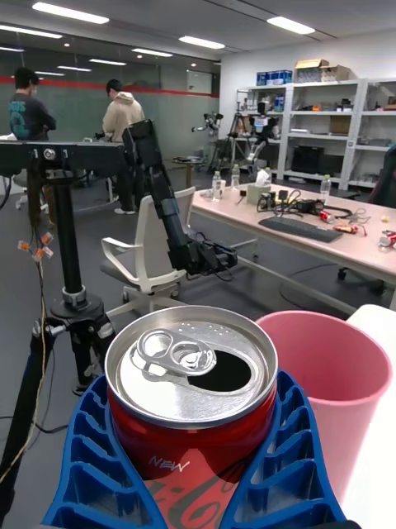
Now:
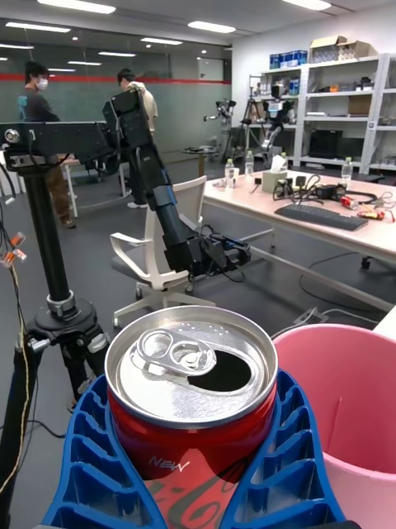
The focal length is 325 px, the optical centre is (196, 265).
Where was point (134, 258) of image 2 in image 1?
[123, 262]
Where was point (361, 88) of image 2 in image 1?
[342, 108]
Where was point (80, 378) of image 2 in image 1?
[86, 362]
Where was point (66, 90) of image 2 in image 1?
[56, 95]
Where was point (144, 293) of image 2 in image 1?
[131, 297]
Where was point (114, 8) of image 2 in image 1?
[107, 19]
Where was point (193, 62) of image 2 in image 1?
[183, 74]
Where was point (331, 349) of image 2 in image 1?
[300, 330]
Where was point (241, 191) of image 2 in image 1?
[227, 202]
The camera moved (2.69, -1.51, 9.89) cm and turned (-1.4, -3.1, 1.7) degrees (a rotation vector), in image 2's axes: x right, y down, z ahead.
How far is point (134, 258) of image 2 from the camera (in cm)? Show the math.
In image 1: (123, 262)
Lens distortion: small
Corrected for the turn = (123, 262) rotated by (1.4, 3.1, -1.7) degrees = (141, 256)
Parallax in x = 141 − 134 = 7 px, too small to triangulate
Estimated depth ≈ 196.2 cm
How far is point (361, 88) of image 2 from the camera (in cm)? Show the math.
In image 1: (342, 108)
Lens distortion: small
Corrected for the turn = (342, 108) rotated by (1.4, 3.1, -1.7) degrees = (361, 89)
Parallax in y = 89 − 88 = 1 px, too small to triangulate
Estimated depth ≈ 583.0 cm
